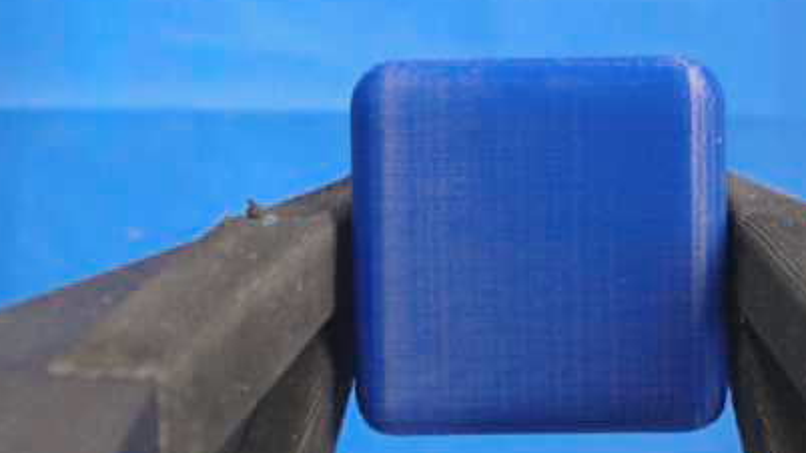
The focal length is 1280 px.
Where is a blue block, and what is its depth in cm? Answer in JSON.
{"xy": [542, 211], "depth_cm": 13.7}
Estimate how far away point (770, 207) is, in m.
0.142
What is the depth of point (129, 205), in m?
0.400
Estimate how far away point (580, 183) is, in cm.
13.7
